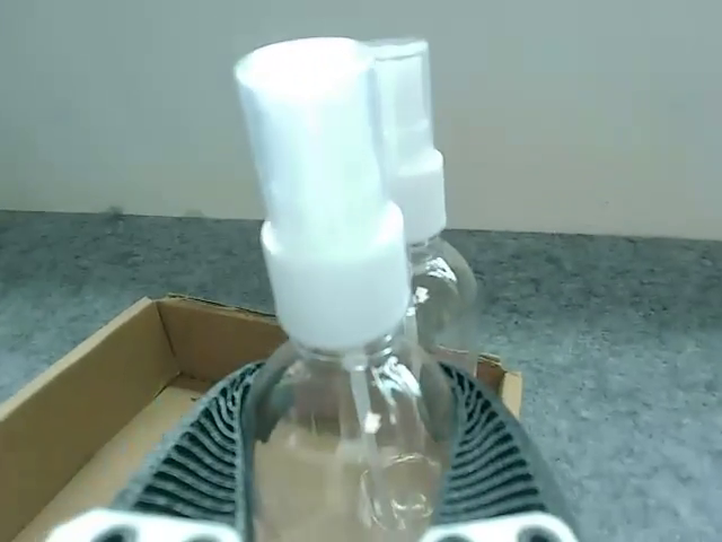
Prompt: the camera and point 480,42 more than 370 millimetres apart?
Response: No.

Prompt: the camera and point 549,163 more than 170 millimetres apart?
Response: Yes.

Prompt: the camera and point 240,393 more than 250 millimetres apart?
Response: No.

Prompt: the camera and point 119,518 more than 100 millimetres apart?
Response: No.

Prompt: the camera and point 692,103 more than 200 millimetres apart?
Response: Yes.

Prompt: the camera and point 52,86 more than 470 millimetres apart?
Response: No.

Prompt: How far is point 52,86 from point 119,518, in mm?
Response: 364 millimetres.

